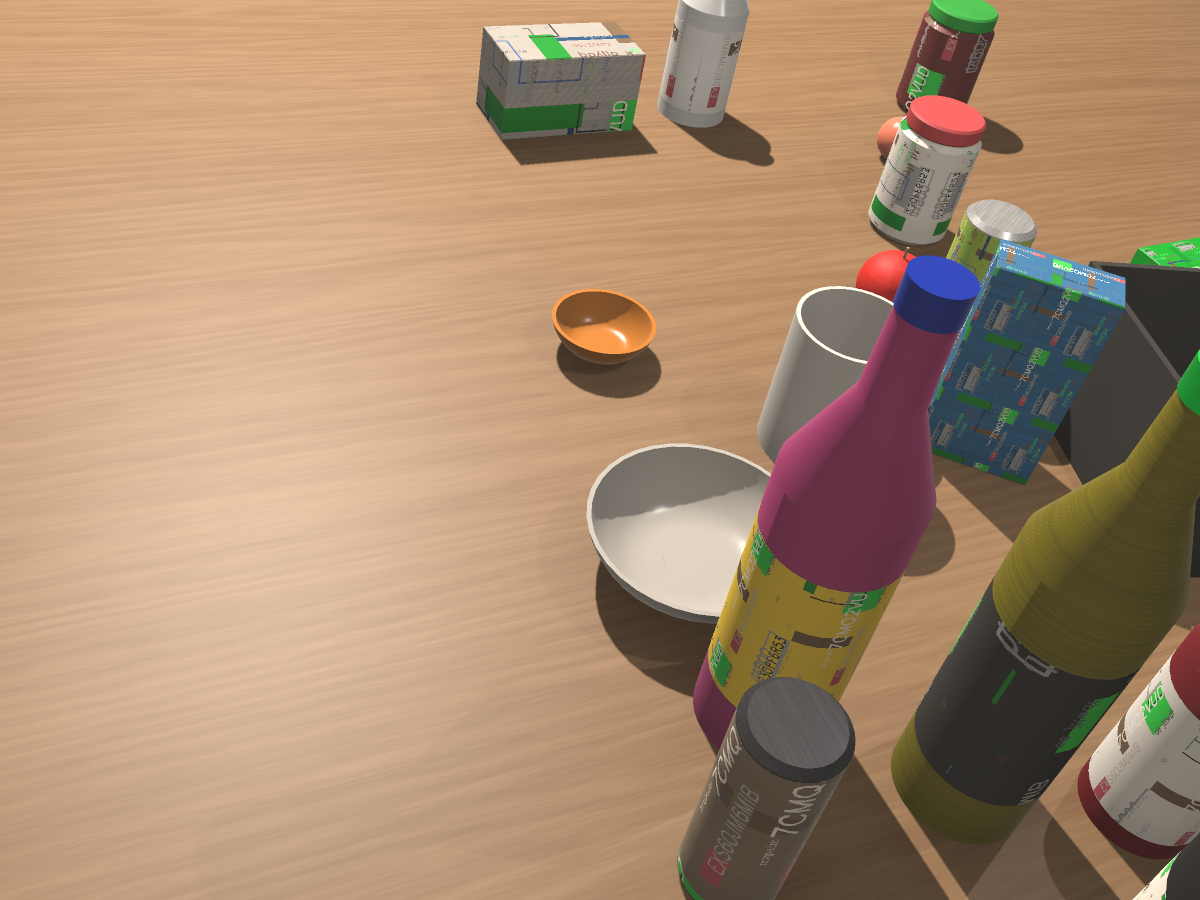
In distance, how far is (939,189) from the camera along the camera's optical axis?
103.3 cm

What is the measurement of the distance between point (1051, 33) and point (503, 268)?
950mm

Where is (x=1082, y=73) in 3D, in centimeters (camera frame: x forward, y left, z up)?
(143.8, -58.6, 45.7)

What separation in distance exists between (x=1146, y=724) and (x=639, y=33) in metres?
0.962

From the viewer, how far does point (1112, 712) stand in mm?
716

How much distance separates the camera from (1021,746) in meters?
0.573

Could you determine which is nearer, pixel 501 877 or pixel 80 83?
pixel 501 877

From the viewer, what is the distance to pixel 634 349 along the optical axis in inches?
33.83

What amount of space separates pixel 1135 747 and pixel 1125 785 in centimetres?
2.5

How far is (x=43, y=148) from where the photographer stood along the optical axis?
3.191ft

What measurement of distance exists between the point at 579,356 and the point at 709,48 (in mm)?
421

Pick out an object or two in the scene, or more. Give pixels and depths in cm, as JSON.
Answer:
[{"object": "bowl", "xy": [603, 325], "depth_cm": 90.9}]

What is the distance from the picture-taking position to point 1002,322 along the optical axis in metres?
0.784

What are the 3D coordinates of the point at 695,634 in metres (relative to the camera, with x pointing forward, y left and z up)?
(0.709, -0.057, -0.110)

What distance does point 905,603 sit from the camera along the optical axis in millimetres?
755

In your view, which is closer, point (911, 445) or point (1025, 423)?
point (911, 445)

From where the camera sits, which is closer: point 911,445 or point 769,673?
point 911,445

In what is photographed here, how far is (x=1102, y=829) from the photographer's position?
2.137 feet
